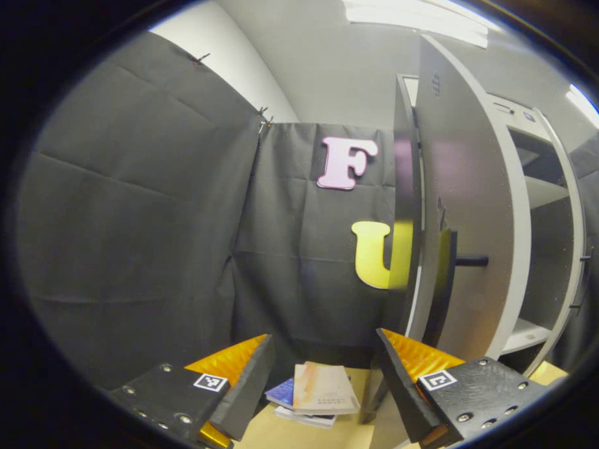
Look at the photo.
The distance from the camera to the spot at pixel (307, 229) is 90.7 cm.
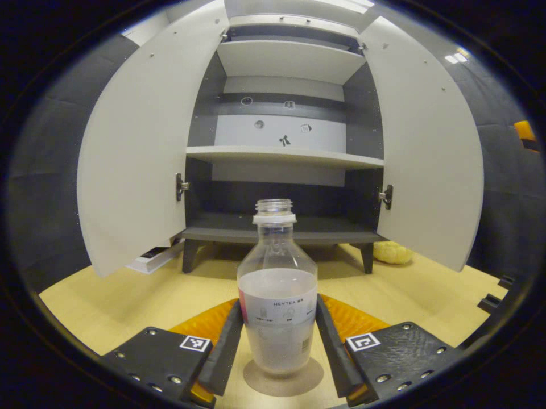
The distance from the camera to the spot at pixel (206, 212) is 57.5 cm.
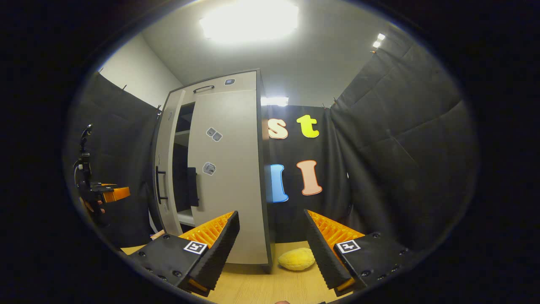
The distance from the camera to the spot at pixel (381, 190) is 59.6 cm.
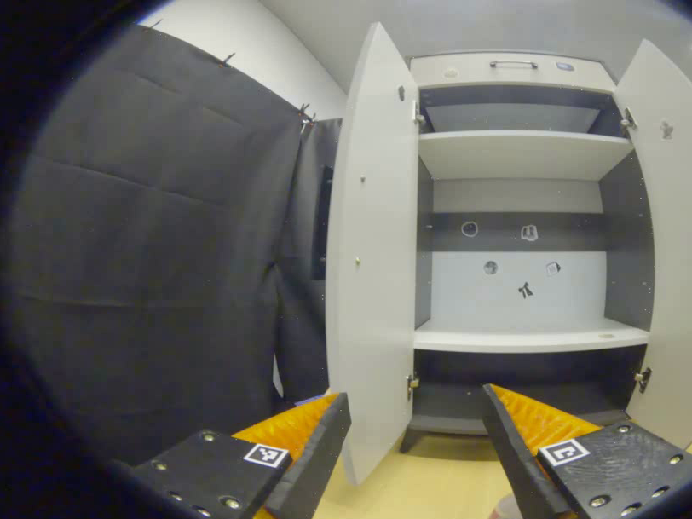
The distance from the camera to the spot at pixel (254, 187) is 108.0 cm.
